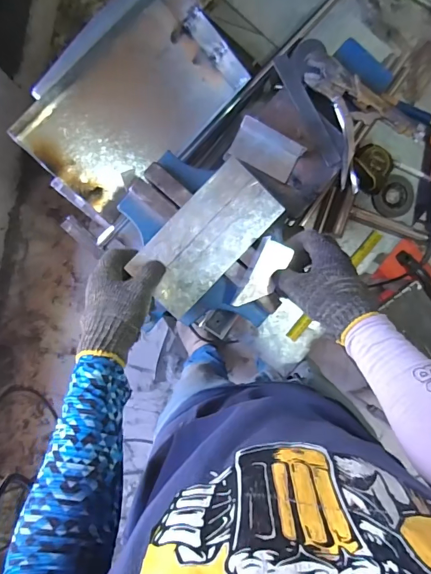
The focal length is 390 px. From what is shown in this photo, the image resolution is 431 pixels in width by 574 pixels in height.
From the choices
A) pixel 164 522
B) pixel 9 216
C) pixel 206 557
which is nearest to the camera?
pixel 206 557

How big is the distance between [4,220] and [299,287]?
1.04 metres

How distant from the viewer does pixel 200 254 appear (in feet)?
1.70

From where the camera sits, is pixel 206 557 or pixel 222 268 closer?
pixel 206 557

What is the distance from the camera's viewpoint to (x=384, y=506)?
291 mm

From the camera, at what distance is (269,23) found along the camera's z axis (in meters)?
1.38

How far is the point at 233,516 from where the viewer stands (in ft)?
0.92

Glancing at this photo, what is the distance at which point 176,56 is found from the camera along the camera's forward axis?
2.318 feet

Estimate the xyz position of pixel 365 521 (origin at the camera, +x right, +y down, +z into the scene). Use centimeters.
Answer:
(10.4, 16.3, 27.4)

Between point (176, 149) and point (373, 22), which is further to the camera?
point (373, 22)

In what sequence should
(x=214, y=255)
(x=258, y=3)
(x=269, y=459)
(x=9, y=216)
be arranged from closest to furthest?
(x=269, y=459)
(x=214, y=255)
(x=9, y=216)
(x=258, y=3)

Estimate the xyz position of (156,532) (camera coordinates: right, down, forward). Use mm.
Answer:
(-43, 178, 284)

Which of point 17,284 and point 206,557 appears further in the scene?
point 17,284

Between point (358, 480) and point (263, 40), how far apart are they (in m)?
0.78

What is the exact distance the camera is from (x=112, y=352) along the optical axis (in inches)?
16.44

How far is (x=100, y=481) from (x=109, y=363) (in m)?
0.11

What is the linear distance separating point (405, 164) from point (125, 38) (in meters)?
0.59

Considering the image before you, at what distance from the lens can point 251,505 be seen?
28.6cm

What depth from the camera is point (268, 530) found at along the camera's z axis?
0.26 meters

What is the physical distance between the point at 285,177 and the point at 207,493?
17.87 inches

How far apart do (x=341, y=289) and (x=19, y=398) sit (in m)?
1.16

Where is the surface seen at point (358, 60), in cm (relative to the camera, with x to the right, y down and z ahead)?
(22.6, -35.7, 61.1)

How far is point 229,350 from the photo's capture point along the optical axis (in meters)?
1.31
